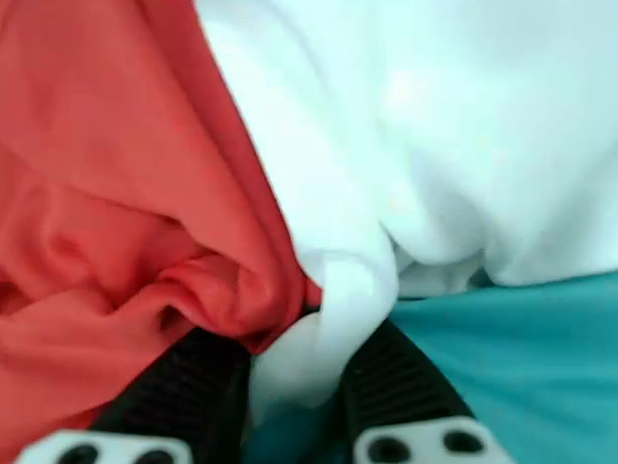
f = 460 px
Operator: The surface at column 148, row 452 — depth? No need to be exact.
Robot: Close to 3 inches.
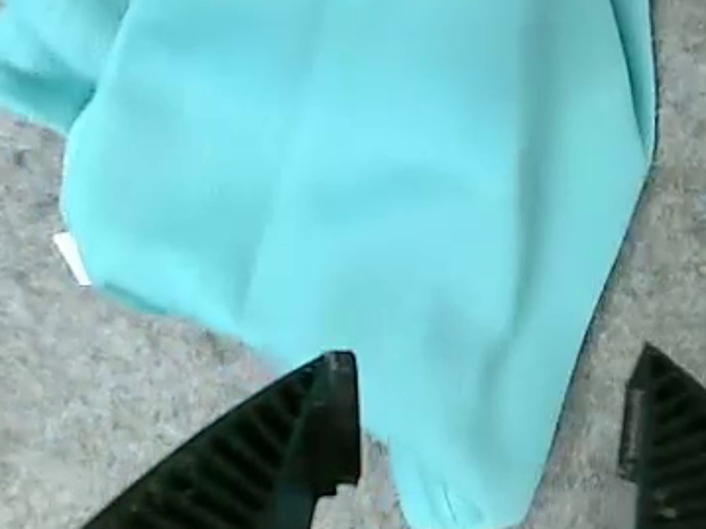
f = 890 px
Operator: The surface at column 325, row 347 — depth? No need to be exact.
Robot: Close to 10 inches.
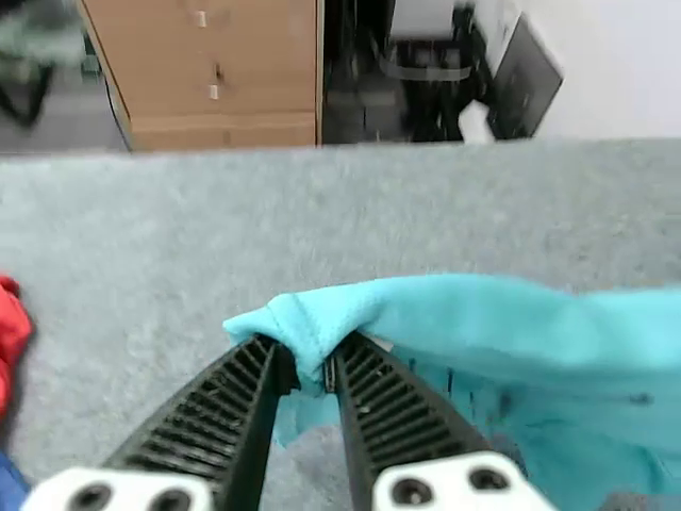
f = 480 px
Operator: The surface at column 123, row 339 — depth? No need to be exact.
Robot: Close to 18 inches.
